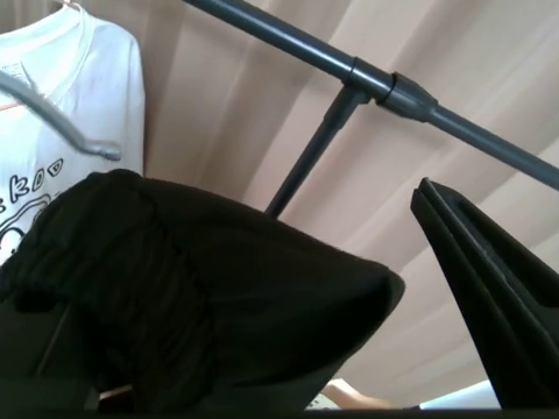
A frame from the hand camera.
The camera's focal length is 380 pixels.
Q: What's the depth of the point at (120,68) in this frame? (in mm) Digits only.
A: 522
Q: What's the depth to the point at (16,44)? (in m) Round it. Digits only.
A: 0.37
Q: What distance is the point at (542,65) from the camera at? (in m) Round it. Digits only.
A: 0.55
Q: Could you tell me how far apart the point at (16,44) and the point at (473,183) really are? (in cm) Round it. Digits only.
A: 73
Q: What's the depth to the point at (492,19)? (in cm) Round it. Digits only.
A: 51
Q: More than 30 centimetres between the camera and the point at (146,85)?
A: Yes.
